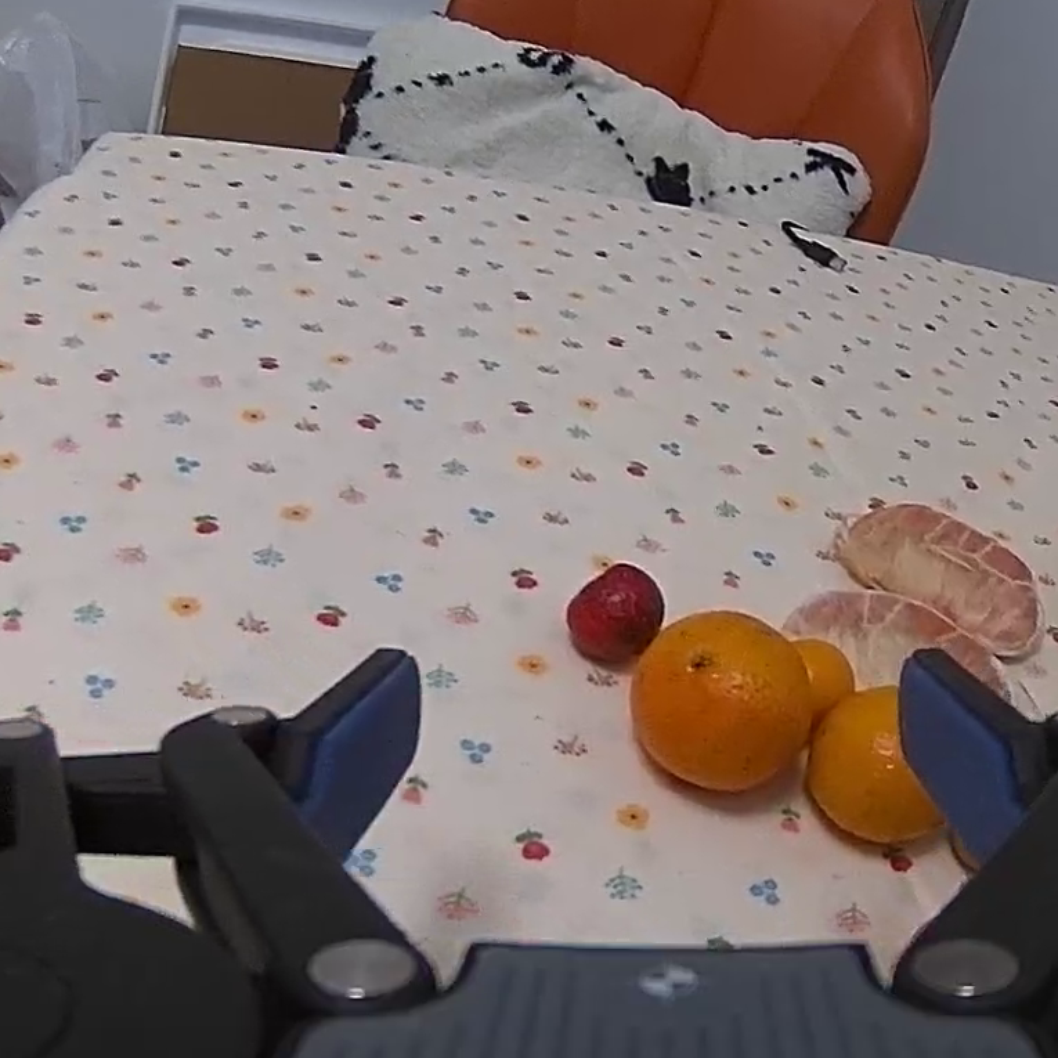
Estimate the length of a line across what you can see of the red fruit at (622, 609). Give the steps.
Real span: about 2.7 cm
Edge pixels: (579, 653), (653, 579)
Span in pixels = sqrt((653 - 579)^2 + (653 - 579)^2) = 105 px
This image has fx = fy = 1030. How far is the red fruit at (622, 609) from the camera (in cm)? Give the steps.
Distance = focal length * real span / span in pixels = 1030 * 2.7 / 105 = 26.5 cm
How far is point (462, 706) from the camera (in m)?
0.237
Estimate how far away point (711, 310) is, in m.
0.468
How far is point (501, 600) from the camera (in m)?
0.272
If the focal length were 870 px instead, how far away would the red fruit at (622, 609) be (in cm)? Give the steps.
Distance = focal length * real span / span in pixels = 870 * 2.7 / 105 = 22.4 cm
